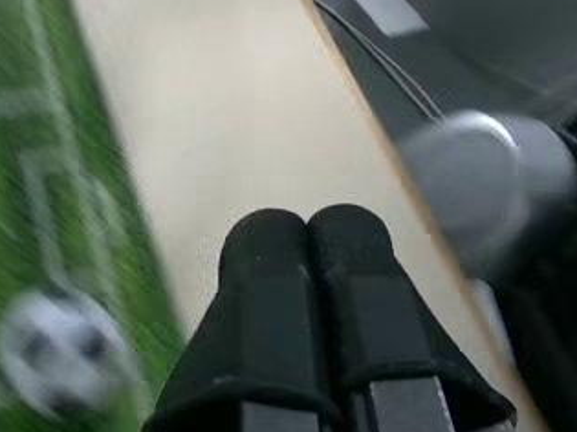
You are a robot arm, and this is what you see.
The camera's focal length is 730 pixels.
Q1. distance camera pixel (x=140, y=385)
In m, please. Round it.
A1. approx. 0.15 m

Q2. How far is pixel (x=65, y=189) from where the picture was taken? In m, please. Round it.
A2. approx. 0.17 m

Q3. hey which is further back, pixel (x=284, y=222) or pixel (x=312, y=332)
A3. pixel (x=284, y=222)

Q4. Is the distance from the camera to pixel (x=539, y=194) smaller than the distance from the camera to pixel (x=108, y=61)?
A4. no

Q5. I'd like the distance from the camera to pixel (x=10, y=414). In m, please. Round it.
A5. approx. 0.14 m

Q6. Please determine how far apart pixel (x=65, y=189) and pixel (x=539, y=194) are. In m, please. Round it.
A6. approx. 0.27 m

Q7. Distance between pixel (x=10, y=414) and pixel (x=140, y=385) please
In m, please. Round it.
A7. approx. 0.03 m

